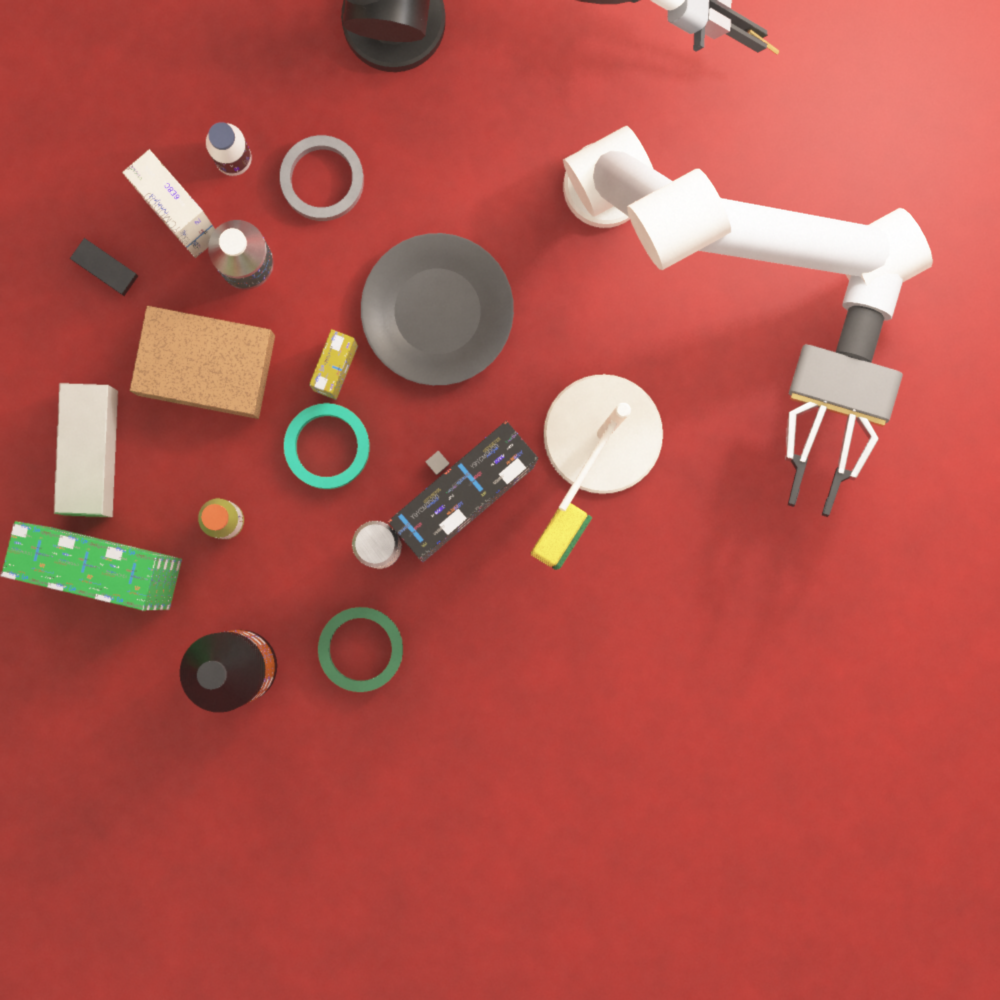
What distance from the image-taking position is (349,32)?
265.4 centimetres

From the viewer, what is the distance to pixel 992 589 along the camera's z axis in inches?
105.14

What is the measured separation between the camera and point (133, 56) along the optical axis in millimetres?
2684

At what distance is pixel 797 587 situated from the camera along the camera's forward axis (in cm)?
266.7

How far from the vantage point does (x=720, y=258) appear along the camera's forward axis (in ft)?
8.80

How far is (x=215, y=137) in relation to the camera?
2.55 m

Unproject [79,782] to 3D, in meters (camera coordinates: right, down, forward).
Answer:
(-0.507, 0.341, 2.644)

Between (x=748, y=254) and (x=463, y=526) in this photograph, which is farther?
(x=463, y=526)

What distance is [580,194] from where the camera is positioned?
8.521 feet

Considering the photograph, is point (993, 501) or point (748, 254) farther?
point (993, 501)

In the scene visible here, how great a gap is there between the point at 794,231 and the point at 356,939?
0.99m

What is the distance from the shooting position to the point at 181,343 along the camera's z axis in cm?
260.5

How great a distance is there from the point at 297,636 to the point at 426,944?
402 mm

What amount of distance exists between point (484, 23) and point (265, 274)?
413mm

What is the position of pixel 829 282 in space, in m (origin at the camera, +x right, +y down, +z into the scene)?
(0.403, -0.266, 2.684)

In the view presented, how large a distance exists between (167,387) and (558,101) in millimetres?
592
